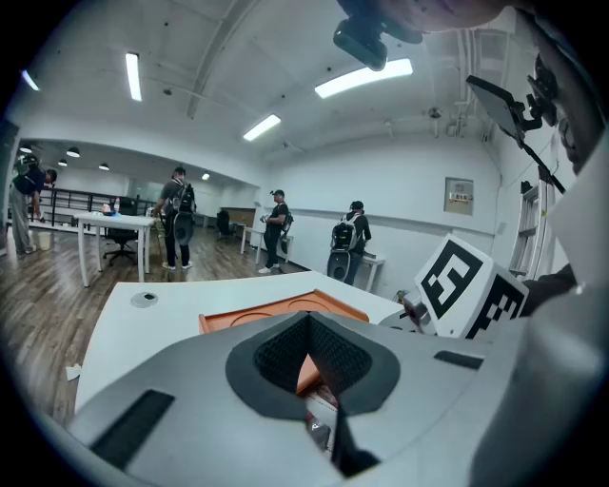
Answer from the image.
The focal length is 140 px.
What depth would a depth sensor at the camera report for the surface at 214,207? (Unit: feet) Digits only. 17.8
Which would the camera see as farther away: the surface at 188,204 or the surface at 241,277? surface at 241,277
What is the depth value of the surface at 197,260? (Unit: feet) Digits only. 7.8
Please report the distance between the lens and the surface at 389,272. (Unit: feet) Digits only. 7.3
